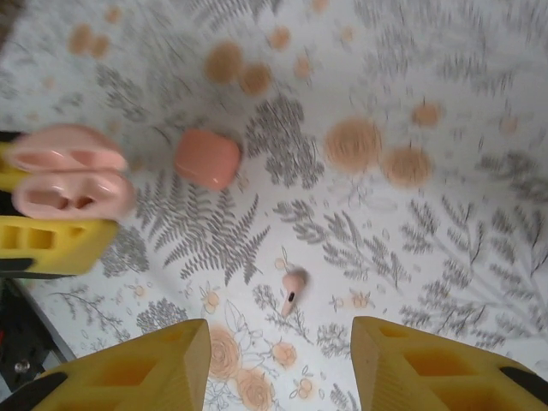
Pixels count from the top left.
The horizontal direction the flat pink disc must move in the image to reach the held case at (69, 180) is left.
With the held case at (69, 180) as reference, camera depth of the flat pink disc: farther.
